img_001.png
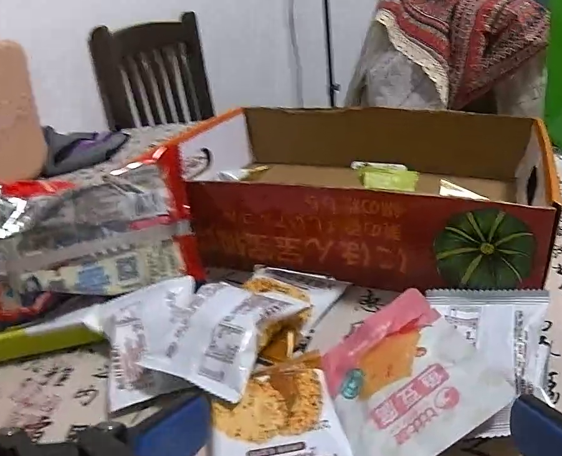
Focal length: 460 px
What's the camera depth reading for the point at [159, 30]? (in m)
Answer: Roughly 1.138 m.
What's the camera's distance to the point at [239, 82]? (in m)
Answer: Roughly 1.624 m.
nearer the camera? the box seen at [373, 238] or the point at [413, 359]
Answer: The point at [413, 359].
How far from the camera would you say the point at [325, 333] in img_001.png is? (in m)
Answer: Roughly 0.262 m.
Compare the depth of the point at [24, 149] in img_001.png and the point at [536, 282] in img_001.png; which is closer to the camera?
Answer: The point at [536, 282] in img_001.png.
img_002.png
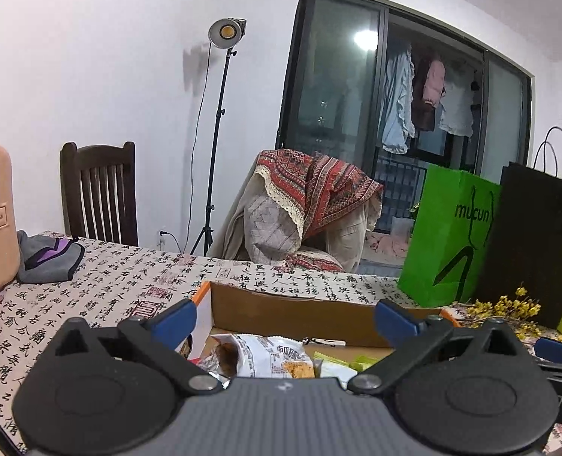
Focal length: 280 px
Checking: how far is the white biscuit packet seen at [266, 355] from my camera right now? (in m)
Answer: Roughly 0.210 m.
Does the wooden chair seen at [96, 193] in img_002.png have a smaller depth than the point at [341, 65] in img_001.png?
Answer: Yes.
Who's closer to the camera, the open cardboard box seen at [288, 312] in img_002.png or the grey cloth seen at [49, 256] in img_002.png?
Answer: The open cardboard box.
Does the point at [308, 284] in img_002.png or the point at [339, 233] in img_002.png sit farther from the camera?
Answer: The point at [339, 233] in img_002.png.
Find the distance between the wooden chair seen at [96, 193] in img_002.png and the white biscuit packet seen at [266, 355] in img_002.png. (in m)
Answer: Roughly 0.858 m.
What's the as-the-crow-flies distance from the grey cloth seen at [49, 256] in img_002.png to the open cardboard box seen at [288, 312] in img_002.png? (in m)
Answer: Roughly 0.466 m.
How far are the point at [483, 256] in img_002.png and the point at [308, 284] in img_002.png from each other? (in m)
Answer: Roughly 0.393 m.
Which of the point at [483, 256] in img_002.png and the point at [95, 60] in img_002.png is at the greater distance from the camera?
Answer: The point at [95, 60] in img_002.png.
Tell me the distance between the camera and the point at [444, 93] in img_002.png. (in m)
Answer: Roughly 2.327 m.
